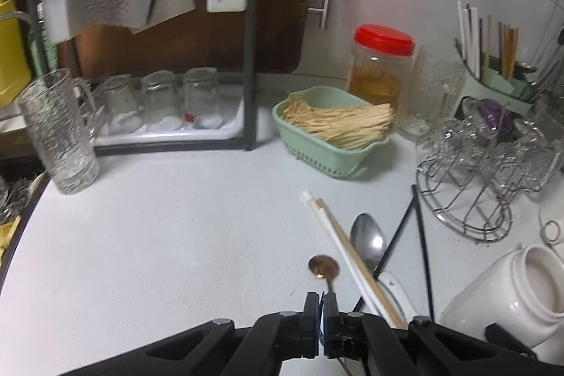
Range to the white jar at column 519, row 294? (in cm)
The white jar at column 519, row 294 sits about 18.5 cm away.
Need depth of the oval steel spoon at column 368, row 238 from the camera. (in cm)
Estimated at 31.5 cm.
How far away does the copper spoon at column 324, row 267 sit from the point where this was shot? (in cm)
30.7 cm or so.
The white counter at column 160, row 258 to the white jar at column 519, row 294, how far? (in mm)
Just about 327 mm.
